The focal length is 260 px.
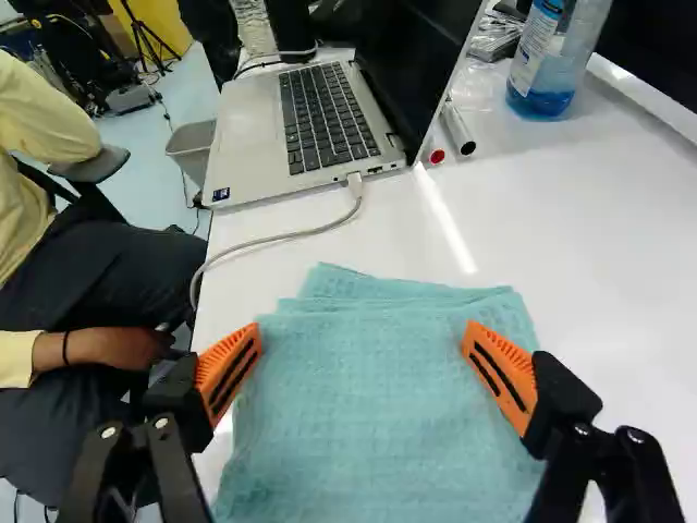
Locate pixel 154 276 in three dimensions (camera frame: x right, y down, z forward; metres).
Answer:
(-0.359, 0.009, 0.455)

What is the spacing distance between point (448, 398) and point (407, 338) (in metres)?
0.041

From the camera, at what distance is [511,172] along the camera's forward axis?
269 millimetres

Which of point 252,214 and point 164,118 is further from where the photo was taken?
point 164,118

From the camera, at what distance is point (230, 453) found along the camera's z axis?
0.518 ft

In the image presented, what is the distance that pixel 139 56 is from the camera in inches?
105.14

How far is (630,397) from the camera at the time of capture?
15.3 centimetres

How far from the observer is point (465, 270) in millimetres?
212

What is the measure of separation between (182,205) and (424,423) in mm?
1780

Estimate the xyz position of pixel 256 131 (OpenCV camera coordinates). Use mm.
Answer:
(-133, -183, 339)

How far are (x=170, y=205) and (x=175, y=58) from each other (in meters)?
2.682

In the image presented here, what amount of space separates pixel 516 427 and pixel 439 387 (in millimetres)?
40

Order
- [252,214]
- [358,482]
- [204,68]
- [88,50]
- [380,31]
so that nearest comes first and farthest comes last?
[358,482]
[252,214]
[380,31]
[88,50]
[204,68]

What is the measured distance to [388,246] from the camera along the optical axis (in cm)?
23.3

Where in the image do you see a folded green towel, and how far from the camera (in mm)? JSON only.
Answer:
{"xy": [371, 425], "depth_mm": 138}

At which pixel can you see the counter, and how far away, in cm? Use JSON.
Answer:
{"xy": [622, 252], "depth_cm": 20.7}

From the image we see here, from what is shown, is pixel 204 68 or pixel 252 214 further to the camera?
pixel 204 68

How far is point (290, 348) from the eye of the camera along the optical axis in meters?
0.171

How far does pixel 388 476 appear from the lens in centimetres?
12.3
